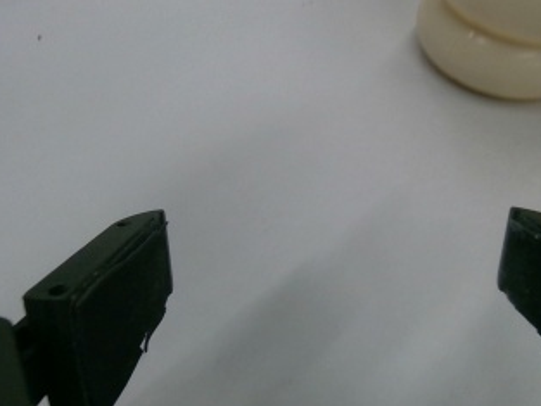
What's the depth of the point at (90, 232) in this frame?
16.8 centimetres or so.
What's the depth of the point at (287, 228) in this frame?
16.3 centimetres or so.
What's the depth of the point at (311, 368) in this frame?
13.3 centimetres or so.
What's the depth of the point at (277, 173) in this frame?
17.8 centimetres or so.
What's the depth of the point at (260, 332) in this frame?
14.1 centimetres or so.
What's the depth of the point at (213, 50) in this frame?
23.1 centimetres or so.
